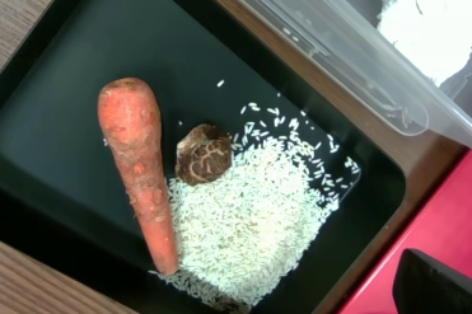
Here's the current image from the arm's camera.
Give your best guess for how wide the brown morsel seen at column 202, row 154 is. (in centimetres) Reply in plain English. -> Edge to edge, the brown morsel seen at column 202, row 154 spans 3.7 centimetres.
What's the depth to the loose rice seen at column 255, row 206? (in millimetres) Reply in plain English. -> The loose rice seen at column 255, row 206 lies at roughly 315 millimetres from the camera.
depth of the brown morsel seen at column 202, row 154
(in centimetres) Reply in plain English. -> The depth of the brown morsel seen at column 202, row 154 is 27.4 centimetres.
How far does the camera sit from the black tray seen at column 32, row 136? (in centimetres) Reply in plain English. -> Along the camera's viewing axis, the black tray seen at column 32, row 136 is 26.9 centimetres out.
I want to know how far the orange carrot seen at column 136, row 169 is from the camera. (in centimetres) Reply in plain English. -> Seen from the camera, the orange carrot seen at column 136, row 169 lies at a depth of 25.9 centimetres.
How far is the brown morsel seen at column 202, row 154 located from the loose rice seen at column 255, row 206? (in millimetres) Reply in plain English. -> The distance separating the brown morsel seen at column 202, row 154 and the loose rice seen at column 255, row 206 is roughly 72 millimetres.
